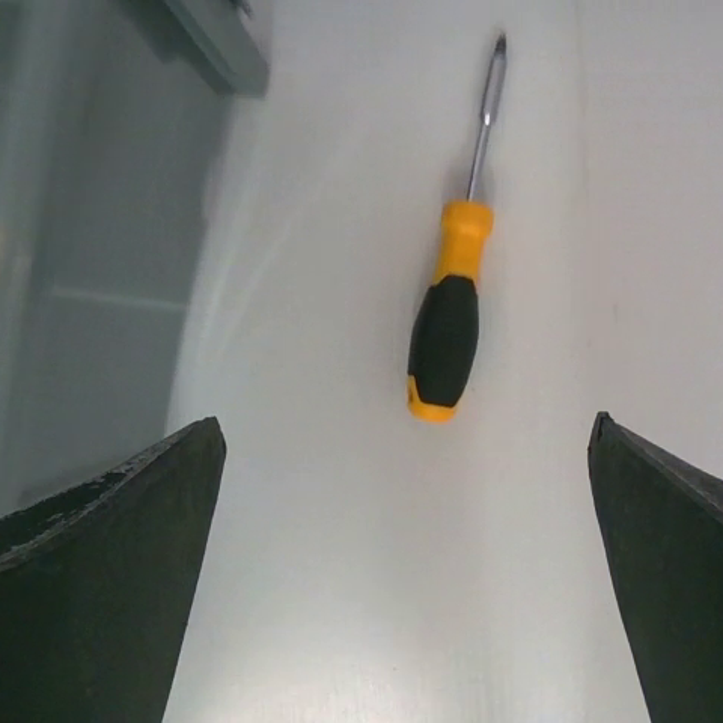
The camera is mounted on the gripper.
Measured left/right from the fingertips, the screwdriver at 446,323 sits 1.9 cm to the right.
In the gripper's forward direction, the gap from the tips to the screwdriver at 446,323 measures 12.5 cm.
